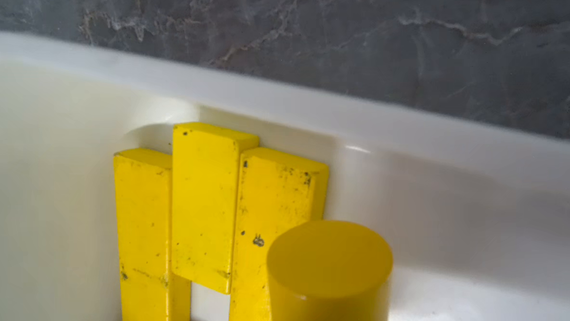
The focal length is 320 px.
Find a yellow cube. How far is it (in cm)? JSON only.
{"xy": [207, 146], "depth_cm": 11.8}
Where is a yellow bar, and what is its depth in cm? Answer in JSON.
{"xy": [153, 290], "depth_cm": 14.5}
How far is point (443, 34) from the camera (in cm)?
10.0
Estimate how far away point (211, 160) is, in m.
0.119
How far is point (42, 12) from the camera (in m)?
0.157
